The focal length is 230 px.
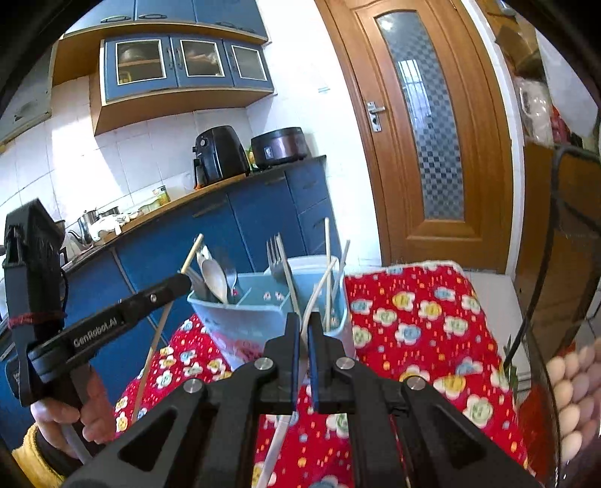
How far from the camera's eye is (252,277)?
28.4cm

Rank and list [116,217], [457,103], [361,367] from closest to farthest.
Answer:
[361,367] → [116,217] → [457,103]

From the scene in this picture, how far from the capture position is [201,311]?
261 millimetres

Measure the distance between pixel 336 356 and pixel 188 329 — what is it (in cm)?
46.2

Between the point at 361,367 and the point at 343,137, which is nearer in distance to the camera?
the point at 361,367

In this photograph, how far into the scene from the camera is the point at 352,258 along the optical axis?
1638 mm

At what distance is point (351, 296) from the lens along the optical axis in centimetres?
41.1

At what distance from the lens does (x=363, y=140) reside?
116.5 cm

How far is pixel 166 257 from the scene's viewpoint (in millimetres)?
633

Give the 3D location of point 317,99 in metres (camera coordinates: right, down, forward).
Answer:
(0.097, -0.991, 1.162)

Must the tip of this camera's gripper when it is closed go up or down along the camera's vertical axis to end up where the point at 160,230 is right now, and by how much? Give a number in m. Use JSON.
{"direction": "up", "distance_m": 0.131}

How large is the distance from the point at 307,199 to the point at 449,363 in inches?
45.17

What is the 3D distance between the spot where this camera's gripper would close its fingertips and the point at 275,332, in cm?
10.3

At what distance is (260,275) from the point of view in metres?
0.280

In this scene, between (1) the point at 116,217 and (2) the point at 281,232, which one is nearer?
(1) the point at 116,217

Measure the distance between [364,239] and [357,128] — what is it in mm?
728

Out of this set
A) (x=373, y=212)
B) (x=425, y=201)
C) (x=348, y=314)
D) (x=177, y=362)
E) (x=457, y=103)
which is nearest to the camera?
(x=348, y=314)

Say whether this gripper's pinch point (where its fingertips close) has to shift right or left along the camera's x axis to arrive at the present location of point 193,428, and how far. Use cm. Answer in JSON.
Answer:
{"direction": "left", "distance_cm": 3.3}

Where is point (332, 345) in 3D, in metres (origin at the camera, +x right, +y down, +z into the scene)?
(0.014, 0.037, 0.095)

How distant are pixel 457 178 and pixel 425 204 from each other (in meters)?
0.256

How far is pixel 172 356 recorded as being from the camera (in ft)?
1.212

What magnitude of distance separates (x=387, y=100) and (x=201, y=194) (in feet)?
3.514

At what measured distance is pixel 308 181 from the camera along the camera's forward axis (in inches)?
49.42

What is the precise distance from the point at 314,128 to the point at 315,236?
0.698 m

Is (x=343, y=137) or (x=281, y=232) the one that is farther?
(x=343, y=137)

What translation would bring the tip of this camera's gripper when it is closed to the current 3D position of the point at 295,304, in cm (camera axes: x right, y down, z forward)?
(-0.8, 1.3, 13.2)

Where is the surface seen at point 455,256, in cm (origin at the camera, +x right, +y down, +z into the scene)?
(94.5, -2.4, 119.2)
